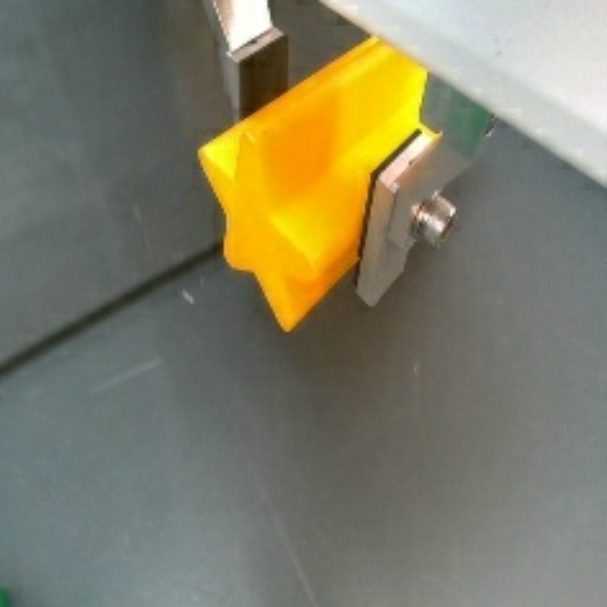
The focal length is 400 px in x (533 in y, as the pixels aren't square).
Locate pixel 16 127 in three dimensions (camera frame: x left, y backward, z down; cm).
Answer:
(11.6, -15.6, -5.3)

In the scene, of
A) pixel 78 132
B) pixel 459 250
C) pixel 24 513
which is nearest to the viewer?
pixel 24 513

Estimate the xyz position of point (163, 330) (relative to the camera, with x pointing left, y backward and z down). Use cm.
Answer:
(6.4, -18.1, 0.9)

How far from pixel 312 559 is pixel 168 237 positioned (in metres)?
0.12

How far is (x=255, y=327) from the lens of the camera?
7.25 inches

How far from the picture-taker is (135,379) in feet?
0.56

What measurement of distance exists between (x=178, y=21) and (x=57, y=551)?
16.9 centimetres

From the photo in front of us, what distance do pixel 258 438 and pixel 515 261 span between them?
147mm

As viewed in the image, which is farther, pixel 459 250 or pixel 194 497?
pixel 459 250

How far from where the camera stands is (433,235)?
10.8 cm

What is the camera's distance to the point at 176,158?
0.18 meters

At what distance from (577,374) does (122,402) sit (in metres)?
0.20

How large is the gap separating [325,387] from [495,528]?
0.241 feet

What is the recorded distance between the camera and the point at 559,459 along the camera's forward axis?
0.531ft

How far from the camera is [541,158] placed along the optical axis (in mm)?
249

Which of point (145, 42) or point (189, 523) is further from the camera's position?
point (145, 42)

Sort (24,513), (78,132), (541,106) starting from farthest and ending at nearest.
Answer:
(78,132) > (24,513) > (541,106)

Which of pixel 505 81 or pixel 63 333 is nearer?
pixel 505 81

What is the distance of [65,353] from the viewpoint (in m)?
0.17

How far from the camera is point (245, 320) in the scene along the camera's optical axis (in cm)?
18.6

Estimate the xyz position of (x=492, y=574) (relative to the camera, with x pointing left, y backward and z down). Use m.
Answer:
(-0.066, -0.142, 0.071)

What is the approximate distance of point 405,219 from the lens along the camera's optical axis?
4.32 inches

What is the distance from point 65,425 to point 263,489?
0.08m
